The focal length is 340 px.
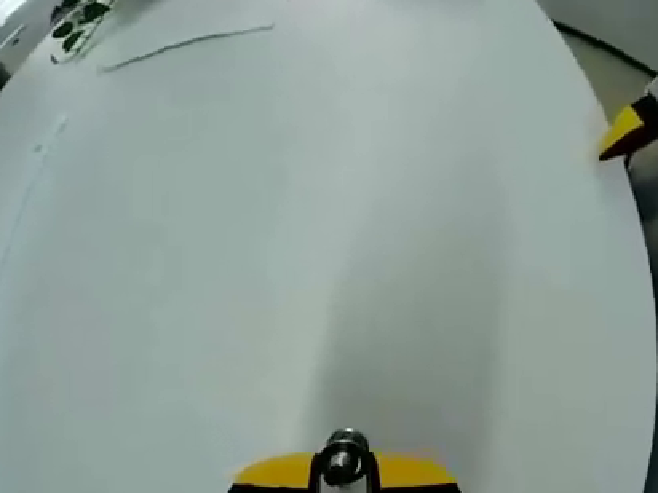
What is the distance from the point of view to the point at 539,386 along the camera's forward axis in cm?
14.6

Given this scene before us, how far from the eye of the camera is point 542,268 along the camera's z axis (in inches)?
6.76

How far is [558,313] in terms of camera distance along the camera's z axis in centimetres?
16.0

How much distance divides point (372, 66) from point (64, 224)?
29.2cm

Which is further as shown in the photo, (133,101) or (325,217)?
(133,101)

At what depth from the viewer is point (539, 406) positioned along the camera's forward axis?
0.465ft

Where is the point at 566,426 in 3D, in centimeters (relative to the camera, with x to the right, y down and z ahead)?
(13.4, 9.4, 13.4)

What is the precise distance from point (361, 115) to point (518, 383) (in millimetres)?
198

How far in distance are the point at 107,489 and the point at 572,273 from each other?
0.331m

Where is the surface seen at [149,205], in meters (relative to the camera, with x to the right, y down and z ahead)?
(-0.129, -0.035, 0.220)

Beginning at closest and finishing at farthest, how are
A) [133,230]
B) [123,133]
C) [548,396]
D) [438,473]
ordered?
1. [438,473]
2. [548,396]
3. [133,230]
4. [123,133]

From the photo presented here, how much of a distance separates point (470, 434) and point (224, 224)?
7.34 inches

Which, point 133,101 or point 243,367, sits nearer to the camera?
point 243,367

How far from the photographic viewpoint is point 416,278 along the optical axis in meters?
0.178

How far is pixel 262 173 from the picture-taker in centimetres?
21.7

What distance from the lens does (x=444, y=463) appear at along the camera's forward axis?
137 millimetres

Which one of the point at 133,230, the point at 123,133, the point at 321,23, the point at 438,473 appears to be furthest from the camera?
the point at 321,23

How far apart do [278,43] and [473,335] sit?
0.298m

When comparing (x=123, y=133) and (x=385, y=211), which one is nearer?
(x=385, y=211)

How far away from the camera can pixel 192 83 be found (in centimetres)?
27.3

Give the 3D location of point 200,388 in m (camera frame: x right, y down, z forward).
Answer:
(-0.072, 0.076, 0.166)

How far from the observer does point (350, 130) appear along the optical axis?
0.734ft

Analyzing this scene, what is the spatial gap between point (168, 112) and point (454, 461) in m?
0.333
